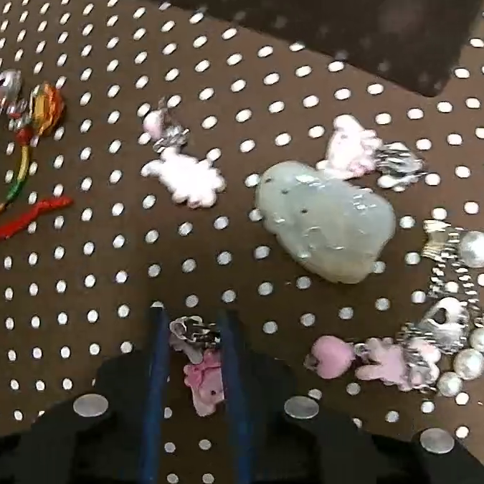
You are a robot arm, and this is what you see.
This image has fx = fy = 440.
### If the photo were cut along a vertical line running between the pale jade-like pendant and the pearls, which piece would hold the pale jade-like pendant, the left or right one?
left

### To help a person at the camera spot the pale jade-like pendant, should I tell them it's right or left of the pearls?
left

